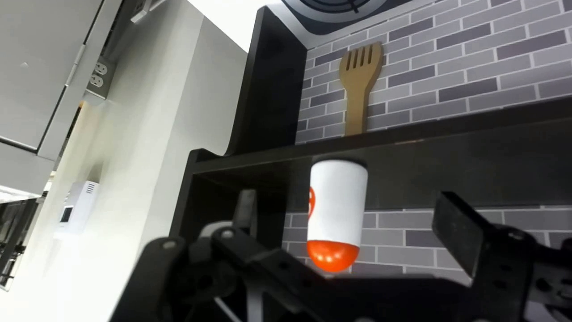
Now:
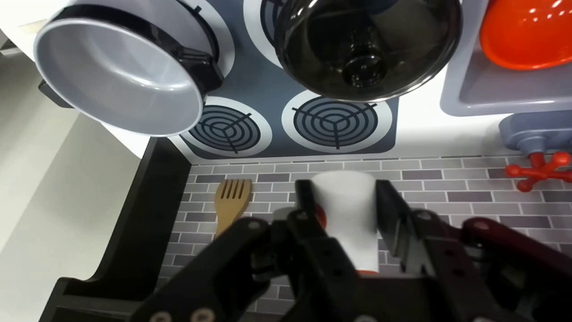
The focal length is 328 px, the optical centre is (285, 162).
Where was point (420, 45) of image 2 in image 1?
out of view
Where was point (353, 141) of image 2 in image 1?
out of view
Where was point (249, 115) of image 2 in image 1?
out of view
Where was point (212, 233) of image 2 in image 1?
[342, 111]
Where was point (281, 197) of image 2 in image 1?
[425, 49]
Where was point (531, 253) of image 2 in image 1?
on the gripper
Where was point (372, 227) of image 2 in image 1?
moved
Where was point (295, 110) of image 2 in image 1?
out of view
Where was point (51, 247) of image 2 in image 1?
hidden
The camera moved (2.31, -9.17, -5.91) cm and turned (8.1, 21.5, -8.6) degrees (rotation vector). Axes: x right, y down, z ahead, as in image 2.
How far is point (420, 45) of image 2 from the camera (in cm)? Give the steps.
In image 1: out of view, so can't triangulate
Depth ≈ 23.0 cm
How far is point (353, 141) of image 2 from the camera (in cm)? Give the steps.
In image 1: out of view, so can't triangulate
Depth ≈ 38.1 cm
